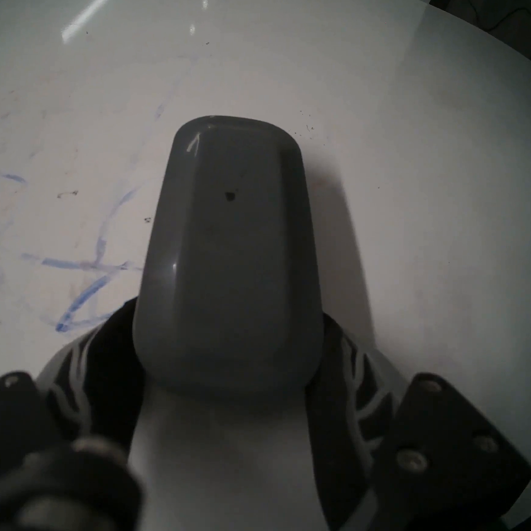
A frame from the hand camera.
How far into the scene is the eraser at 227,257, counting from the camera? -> It's 9.6 cm away.
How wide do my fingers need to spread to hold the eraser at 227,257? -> It's about 6.0 cm across.
